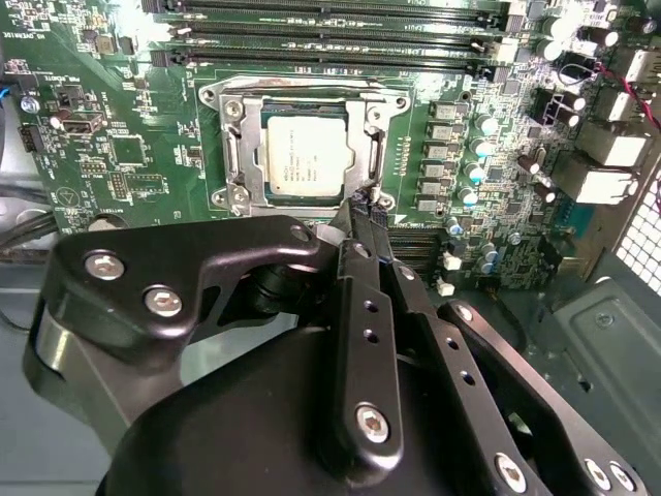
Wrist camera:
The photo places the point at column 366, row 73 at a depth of 19.4 cm.
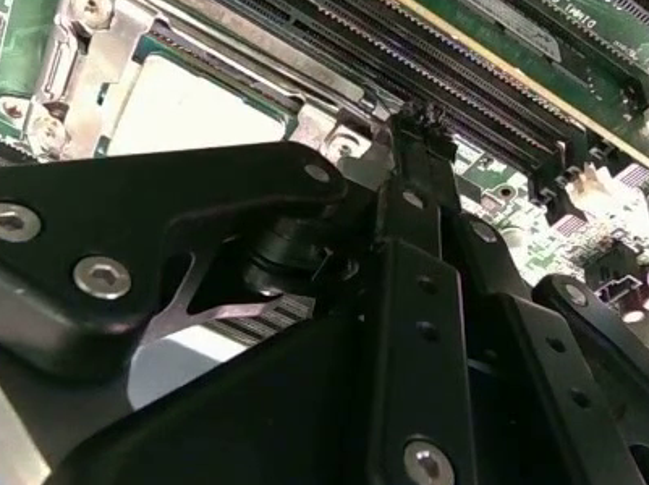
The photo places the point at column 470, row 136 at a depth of 15.5 cm.
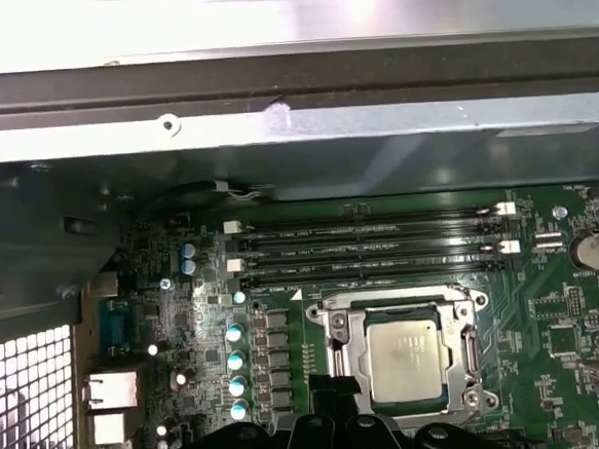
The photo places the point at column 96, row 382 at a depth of 19.6 cm.
